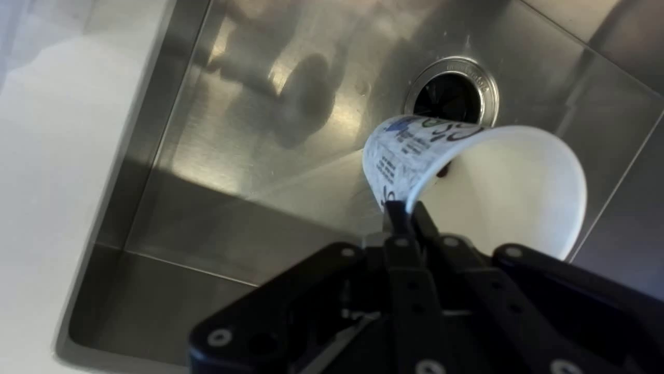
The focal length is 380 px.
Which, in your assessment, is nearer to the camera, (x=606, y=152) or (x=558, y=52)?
(x=558, y=52)

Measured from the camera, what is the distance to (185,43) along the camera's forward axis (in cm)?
36.1

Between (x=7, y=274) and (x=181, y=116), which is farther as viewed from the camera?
(x=181, y=116)

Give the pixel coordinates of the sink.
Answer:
(233, 218)

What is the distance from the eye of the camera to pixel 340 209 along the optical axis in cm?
45.6

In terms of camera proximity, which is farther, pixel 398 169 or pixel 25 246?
pixel 25 246

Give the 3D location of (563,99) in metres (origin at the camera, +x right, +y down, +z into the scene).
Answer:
(0.286, -0.111, 0.477)

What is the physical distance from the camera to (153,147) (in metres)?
0.384

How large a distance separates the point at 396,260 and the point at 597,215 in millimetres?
553

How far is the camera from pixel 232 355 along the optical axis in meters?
0.081

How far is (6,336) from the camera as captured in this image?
0.242m

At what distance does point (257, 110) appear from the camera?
15.76 inches

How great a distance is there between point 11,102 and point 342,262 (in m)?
0.210

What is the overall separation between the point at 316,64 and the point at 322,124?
0.064 meters

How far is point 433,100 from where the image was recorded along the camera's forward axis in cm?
44.7

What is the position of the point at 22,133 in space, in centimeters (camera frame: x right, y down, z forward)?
(-17.2, -3.0, 21.1)

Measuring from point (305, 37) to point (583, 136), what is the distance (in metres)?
0.382

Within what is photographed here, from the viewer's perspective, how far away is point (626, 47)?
46.9 cm
